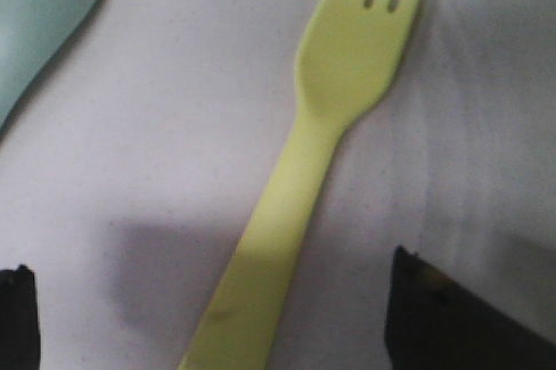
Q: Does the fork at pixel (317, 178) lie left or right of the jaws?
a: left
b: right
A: b
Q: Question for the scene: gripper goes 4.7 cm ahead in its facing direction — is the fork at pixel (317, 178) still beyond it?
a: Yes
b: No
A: b
